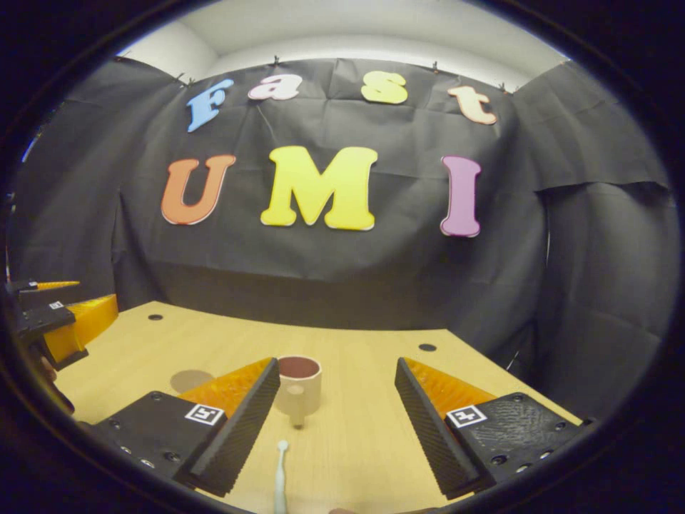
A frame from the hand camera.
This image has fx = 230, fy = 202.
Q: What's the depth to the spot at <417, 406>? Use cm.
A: Approximately 8.5 centimeters.
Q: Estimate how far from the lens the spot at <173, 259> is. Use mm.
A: Approximately 660 millimeters.
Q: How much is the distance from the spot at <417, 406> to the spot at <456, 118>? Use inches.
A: Approximately 40.7 inches.
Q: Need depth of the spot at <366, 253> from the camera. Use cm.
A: Approximately 68.6 centimeters.
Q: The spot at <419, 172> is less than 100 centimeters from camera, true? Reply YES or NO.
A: YES.
